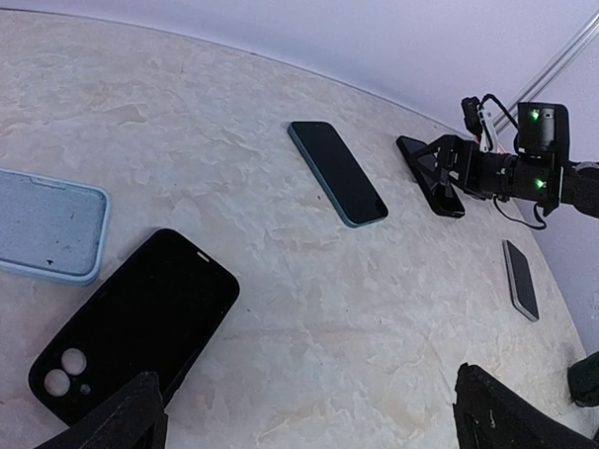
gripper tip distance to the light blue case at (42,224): 22 cm
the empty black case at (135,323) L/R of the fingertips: Left
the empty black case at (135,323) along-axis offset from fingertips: 9 cm
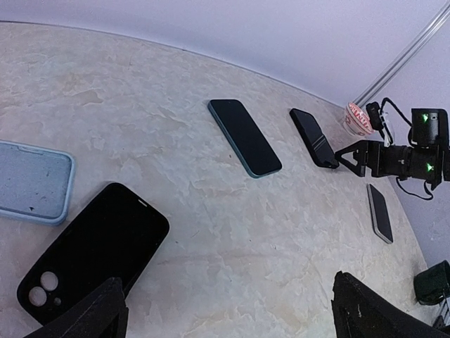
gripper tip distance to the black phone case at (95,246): 15 cm
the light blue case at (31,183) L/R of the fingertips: Left
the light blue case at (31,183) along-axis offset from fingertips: 10 cm
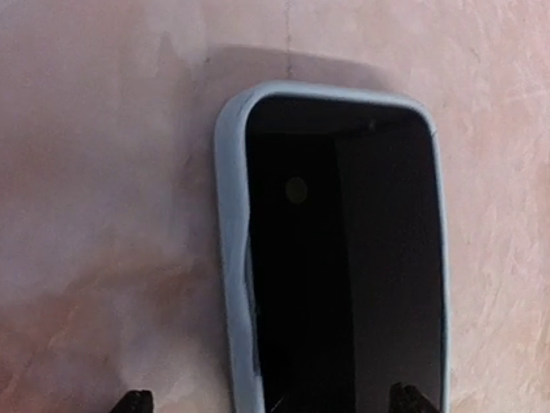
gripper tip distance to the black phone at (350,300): 4 cm
